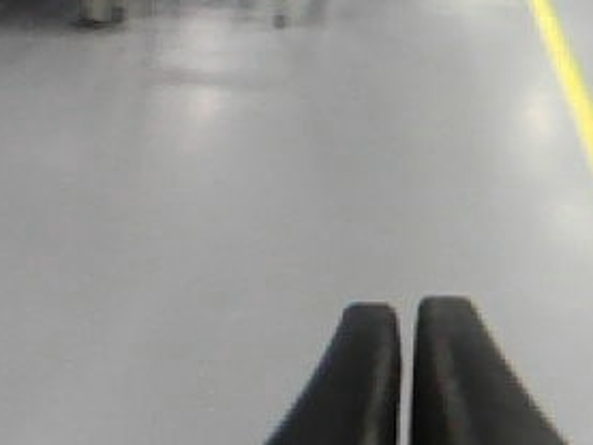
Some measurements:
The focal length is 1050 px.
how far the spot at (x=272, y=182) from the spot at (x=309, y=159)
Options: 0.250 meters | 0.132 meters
0.132 meters

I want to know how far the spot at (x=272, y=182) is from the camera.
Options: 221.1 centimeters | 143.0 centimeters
221.1 centimeters

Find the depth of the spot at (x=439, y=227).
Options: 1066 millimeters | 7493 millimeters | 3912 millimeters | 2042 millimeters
2042 millimeters

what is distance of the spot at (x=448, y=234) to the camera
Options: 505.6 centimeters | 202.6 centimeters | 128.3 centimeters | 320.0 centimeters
202.6 centimeters

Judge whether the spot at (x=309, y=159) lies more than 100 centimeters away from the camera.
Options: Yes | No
Yes

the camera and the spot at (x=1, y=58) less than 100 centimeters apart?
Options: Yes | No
No

